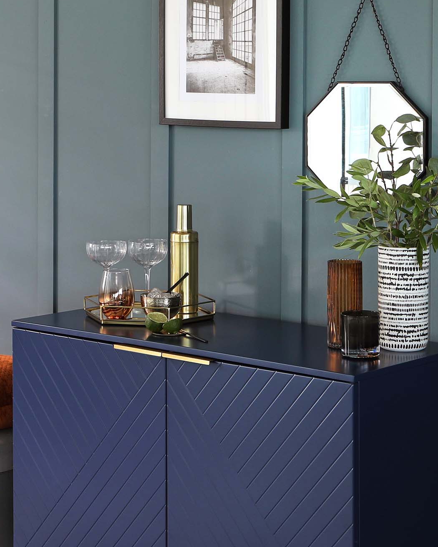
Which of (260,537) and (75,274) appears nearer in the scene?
(260,537)

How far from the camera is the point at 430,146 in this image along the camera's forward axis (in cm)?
300

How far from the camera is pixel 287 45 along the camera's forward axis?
3245mm

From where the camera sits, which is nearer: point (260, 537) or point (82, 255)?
point (260, 537)

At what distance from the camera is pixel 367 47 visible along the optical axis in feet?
10.2

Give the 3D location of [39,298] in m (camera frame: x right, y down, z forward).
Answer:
(-0.61, 0.08, 3.91)

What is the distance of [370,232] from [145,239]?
795mm

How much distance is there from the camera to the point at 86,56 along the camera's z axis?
3.74m

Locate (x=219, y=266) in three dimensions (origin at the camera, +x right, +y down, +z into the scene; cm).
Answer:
(0, -2, 347)

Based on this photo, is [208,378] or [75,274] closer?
[208,378]

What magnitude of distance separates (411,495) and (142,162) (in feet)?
4.58

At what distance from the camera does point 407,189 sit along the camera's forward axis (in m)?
2.85

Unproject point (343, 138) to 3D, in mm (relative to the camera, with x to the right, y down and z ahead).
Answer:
(334, -363, 3143)

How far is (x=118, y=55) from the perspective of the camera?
12.0 ft

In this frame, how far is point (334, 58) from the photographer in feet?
10.4

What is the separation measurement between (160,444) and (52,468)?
1.36ft

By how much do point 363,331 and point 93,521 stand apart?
0.97m

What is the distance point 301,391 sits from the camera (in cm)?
271

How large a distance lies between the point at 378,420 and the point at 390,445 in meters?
0.08

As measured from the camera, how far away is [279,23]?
127 inches

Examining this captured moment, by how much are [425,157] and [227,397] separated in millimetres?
801
